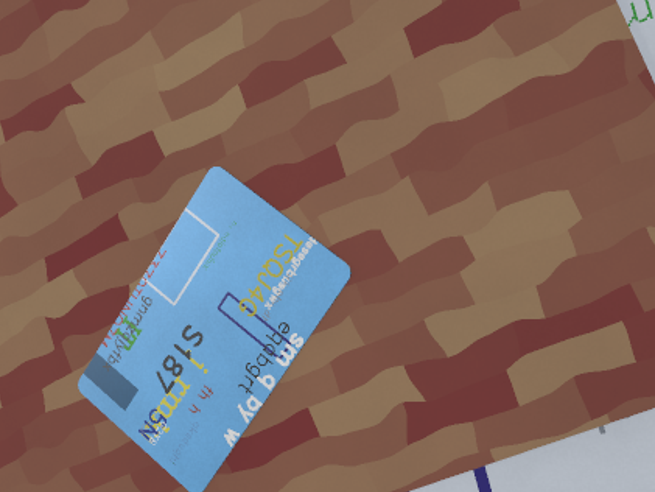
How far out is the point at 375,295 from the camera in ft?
0.878

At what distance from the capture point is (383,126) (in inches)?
10.48

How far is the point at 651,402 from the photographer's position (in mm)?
243

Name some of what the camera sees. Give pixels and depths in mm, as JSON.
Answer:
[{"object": "card", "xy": [212, 329], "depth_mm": 284}]

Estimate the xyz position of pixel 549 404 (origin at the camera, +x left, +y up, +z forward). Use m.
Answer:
(-0.058, -0.041, 0.251)

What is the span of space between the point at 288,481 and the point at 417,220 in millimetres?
85

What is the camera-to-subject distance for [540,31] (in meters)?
0.251

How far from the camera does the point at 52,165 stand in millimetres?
304

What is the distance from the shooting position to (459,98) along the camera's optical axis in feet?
0.849

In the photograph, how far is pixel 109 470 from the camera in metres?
0.298

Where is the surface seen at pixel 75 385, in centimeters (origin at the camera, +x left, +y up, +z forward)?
(8.1, -4.4, 30.2)

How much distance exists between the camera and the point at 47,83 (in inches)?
11.99
